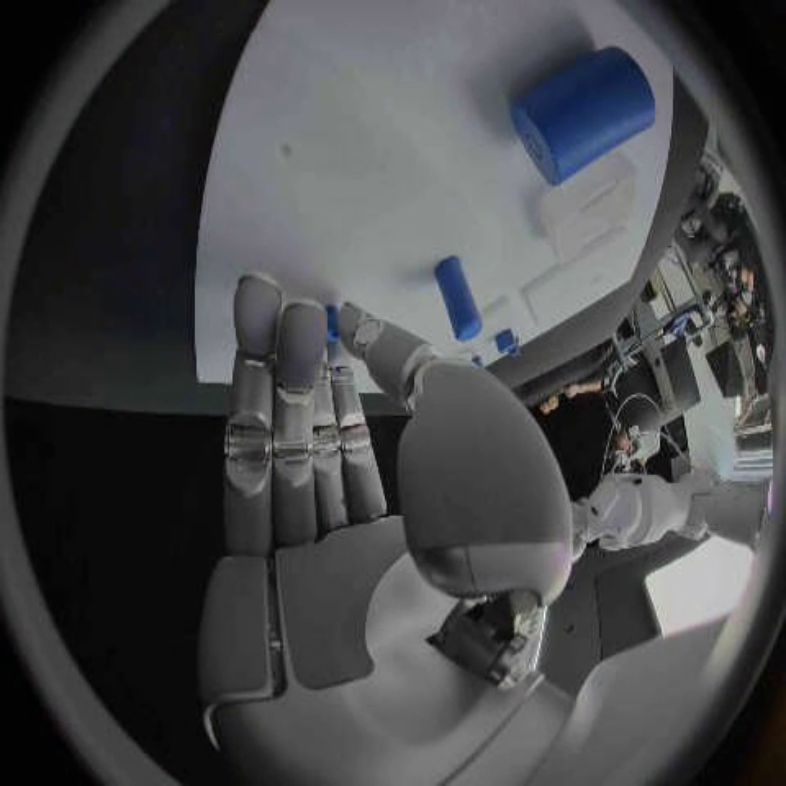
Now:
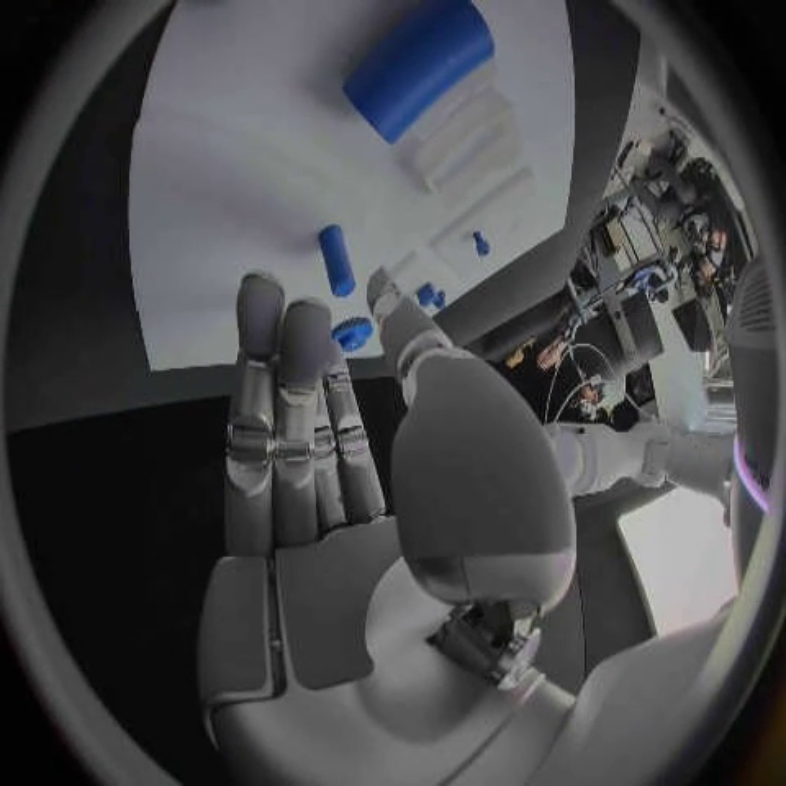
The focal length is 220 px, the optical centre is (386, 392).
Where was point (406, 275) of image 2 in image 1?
[492, 318]
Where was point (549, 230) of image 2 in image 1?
[617, 282]
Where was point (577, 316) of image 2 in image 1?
[617, 364]
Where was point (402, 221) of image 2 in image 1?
[508, 263]
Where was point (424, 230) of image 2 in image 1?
[524, 275]
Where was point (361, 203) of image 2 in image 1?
[481, 236]
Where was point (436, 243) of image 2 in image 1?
[529, 289]
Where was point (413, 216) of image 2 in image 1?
[519, 260]
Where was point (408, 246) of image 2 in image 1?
[504, 289]
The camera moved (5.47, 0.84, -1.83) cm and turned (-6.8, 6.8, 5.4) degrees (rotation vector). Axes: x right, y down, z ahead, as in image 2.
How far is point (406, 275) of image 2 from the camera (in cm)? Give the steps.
Same point in image 1: (492, 318)
Lens distortion: too large to triangulate
Depth by eye ≈ 22.5 cm
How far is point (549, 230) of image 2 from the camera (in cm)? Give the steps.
Same point in image 1: (617, 282)
Lens distortion: too large to triangulate
Depth by eye ≈ 21.8 cm
